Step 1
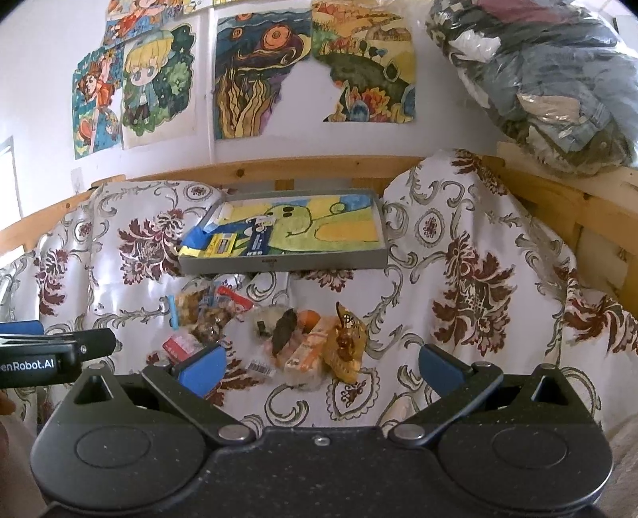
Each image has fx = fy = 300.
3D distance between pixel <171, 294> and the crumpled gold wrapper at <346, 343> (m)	0.324
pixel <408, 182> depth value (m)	0.584
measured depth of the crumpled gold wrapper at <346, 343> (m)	0.346
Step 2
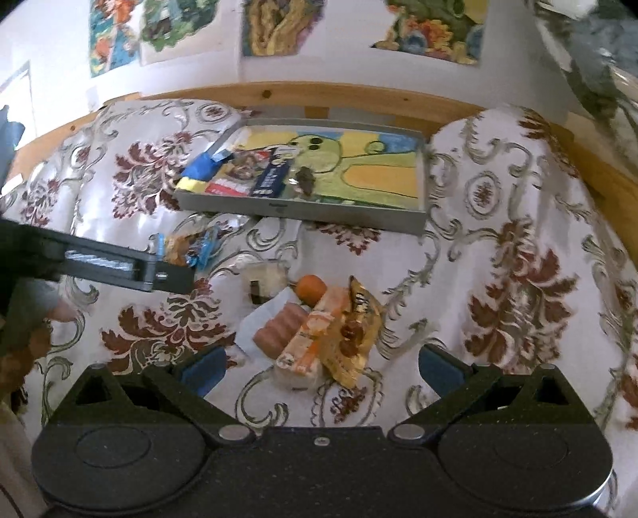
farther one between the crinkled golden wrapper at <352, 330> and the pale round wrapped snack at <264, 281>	pale round wrapped snack
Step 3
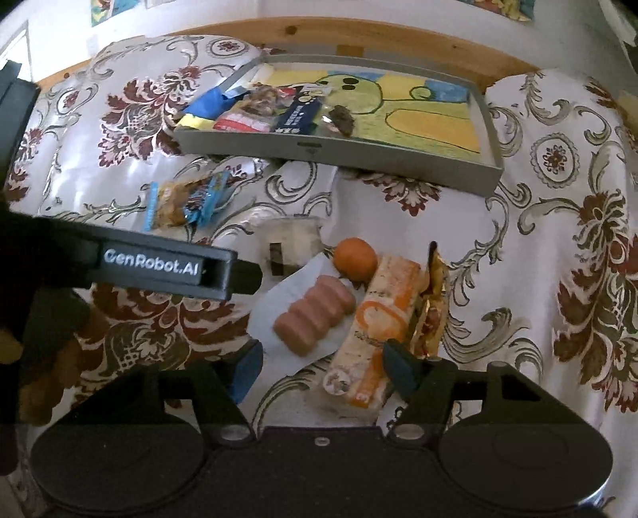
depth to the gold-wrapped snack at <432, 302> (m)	0.189
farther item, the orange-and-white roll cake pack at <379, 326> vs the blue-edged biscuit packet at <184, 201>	blue-edged biscuit packet
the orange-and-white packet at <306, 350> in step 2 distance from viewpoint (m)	0.243
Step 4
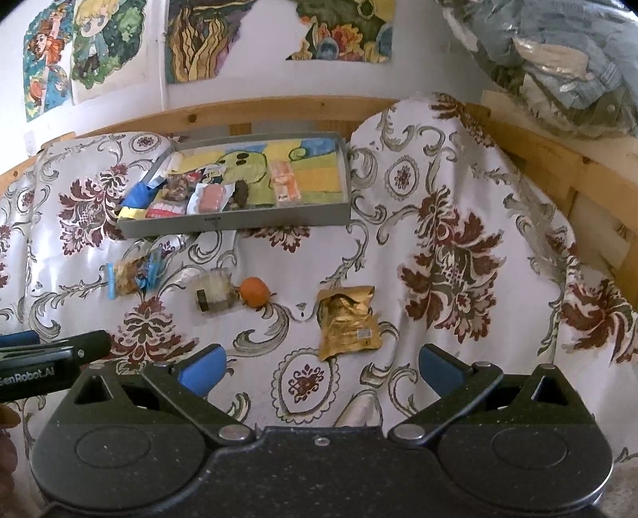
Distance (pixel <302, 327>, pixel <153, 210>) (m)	0.284
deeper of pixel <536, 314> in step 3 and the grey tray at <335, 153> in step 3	grey tray at <335, 153> in step 3
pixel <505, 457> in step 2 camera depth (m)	0.042
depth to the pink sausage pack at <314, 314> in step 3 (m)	0.205
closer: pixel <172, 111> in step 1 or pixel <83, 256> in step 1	pixel <83, 256> in step 1
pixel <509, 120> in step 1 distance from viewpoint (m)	0.435
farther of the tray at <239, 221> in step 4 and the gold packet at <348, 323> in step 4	tray
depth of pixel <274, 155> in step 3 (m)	0.289
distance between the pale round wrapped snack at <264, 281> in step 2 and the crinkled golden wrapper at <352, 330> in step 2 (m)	0.119
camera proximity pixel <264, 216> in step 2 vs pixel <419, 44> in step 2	pixel <264, 216> in step 2
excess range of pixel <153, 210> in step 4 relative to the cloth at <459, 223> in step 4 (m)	0.079
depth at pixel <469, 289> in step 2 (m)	0.283
